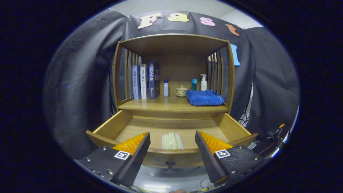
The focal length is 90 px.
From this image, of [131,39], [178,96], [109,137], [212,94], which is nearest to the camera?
[109,137]

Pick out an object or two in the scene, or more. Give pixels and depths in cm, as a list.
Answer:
- pulled-out drawer [107,129]: 25.1 cm
- blue towel [205,97]: 40.3 cm
- bench [171,105]: 43.1 cm
- pale packet [172,141]: 29.1 cm

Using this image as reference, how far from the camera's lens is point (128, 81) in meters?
0.495

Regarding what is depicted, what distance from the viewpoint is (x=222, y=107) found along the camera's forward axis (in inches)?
15.10

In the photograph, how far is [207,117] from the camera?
49.6 cm

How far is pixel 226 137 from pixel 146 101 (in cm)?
47.2

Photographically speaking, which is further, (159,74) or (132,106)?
(159,74)

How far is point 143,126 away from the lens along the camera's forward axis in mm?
431

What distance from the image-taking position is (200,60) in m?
0.617

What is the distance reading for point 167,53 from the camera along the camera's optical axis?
0.567 metres

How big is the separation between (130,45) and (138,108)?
0.404 metres

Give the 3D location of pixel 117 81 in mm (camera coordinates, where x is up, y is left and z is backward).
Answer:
(108, 279, -363)

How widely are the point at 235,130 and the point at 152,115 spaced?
0.443m

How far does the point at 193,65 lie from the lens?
632 mm

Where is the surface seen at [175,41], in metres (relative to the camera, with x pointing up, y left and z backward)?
(0.352, -0.015, -0.367)

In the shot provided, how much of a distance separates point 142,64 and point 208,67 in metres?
0.542

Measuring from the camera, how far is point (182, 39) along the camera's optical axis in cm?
32.8

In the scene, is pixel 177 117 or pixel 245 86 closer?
pixel 177 117
